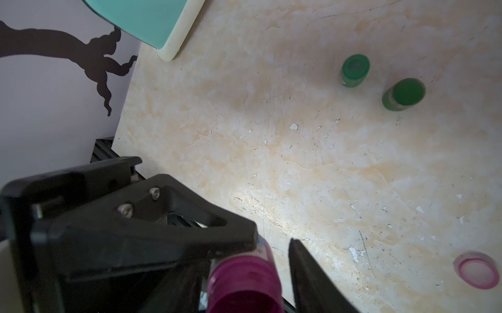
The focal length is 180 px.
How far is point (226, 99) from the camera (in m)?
0.354
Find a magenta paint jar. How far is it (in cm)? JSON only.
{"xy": [250, 275], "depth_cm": 7.5}
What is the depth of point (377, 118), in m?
0.256
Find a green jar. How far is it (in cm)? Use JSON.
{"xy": [405, 94], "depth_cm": 21.6}
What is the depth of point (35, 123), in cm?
41.2
